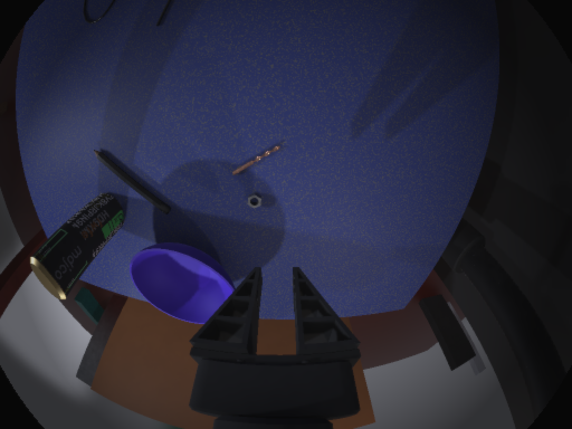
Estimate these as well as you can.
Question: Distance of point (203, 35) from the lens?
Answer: The depth is 114 mm.

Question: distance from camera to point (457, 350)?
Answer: 1222 mm or so.

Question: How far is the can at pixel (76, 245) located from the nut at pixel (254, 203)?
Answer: Straight line: 191 mm.

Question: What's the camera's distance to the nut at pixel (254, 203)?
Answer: 198 mm, roughly.

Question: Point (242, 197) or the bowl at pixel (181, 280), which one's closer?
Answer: Point (242, 197) sits closer.

